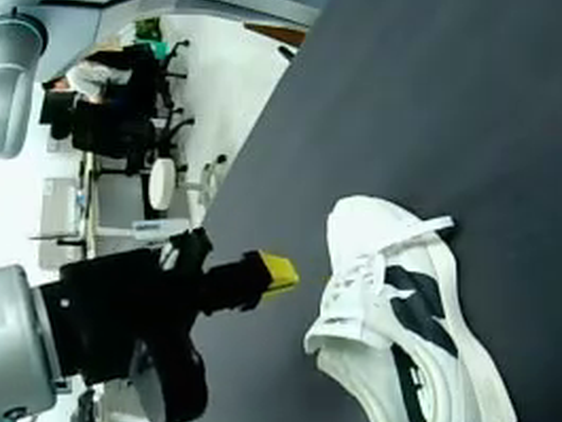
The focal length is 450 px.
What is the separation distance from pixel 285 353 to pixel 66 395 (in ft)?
9.639

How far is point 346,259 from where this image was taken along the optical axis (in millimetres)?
412

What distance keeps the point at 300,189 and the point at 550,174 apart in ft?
1.216

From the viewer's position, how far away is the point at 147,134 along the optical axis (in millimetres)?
3517

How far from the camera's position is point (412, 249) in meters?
0.382

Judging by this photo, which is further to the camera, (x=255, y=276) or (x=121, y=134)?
(x=121, y=134)

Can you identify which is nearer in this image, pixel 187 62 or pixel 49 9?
pixel 49 9

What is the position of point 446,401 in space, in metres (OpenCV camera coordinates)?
(0.125, 0.132, 0.291)

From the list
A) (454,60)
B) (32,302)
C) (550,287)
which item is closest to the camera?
(32,302)

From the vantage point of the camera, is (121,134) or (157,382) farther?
(121,134)

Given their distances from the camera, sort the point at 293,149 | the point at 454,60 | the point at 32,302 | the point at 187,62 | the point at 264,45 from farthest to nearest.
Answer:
the point at 187,62, the point at 264,45, the point at 293,149, the point at 454,60, the point at 32,302

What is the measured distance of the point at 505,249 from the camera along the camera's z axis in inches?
13.59

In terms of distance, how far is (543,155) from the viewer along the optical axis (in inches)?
12.64

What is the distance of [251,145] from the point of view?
790 mm

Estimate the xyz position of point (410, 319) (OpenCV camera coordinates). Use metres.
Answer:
(0.102, 0.080, 0.334)

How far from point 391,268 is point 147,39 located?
16.878 ft

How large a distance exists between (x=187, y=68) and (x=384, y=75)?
12.316 feet

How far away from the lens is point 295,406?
58.1 cm

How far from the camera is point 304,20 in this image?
994mm

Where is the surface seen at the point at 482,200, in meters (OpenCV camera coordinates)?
(0.178, -0.018, 0.373)

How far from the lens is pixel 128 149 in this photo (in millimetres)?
3413

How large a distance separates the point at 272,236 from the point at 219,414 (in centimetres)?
39.0

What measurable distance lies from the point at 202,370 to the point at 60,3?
745 millimetres
